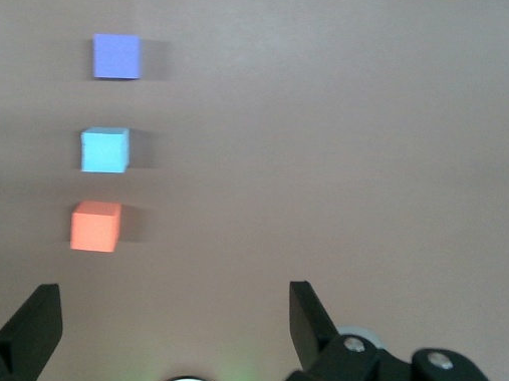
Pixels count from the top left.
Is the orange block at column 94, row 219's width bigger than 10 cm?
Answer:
no
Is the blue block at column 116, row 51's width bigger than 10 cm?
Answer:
no
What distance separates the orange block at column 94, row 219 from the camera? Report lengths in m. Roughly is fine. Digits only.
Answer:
0.59
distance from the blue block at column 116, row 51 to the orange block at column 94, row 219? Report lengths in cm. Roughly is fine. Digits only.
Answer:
25
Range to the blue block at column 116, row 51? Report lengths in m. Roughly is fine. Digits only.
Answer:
0.54
